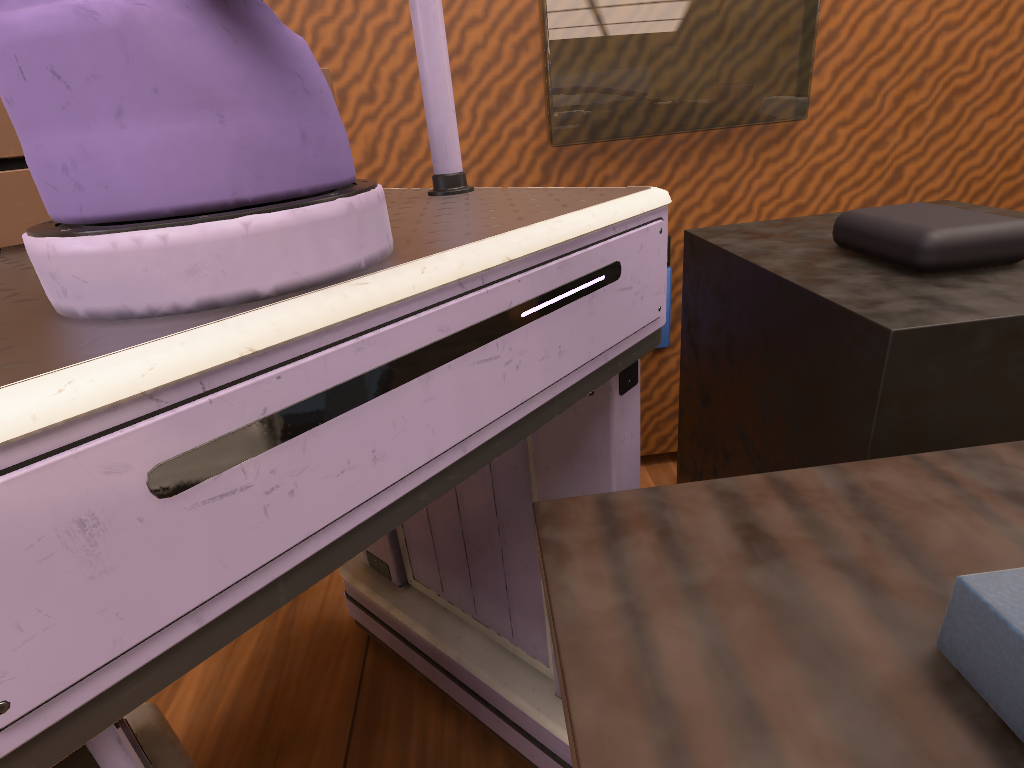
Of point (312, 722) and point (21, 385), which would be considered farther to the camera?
point (312, 722)

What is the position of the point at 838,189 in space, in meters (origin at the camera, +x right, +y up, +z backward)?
(0.831, 0.495, -1.441)

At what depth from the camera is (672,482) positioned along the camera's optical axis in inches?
66.16

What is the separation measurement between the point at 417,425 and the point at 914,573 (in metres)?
0.318

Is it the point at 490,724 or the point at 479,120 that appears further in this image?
the point at 479,120

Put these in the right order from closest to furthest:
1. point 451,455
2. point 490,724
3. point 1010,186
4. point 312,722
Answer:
1. point 451,455
2. point 490,724
3. point 312,722
4. point 1010,186

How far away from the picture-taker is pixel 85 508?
210 millimetres

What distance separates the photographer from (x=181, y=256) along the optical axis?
0.833 ft

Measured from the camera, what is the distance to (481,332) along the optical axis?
351mm

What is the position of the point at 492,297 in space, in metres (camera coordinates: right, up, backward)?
(-0.012, 0.054, -0.353)

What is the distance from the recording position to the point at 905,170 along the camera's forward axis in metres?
1.434

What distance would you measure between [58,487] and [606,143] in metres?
1.362

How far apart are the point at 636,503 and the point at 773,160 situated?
128.2cm

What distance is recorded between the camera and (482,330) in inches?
13.82

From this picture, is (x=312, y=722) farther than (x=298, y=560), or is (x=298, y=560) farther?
(x=312, y=722)

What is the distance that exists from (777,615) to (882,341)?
11.90 inches

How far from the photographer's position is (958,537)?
37.4 cm

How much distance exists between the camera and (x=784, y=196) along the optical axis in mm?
1439

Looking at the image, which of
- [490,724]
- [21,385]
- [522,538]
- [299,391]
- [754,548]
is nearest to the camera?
[21,385]

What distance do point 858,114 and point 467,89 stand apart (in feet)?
3.093

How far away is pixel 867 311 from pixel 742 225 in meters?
0.456

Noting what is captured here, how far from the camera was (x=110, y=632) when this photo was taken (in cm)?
22.6

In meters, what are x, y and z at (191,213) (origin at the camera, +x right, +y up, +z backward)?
(-0.149, 0.079, -0.264)
